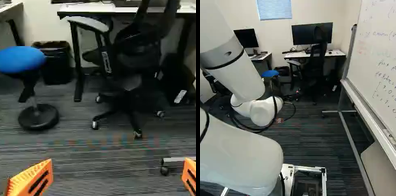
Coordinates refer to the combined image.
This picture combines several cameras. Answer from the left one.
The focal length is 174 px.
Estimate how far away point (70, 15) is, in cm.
124.3
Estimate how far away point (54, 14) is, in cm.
173.4
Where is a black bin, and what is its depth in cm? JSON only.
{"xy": [56, 63], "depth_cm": 183.1}
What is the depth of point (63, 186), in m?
1.058
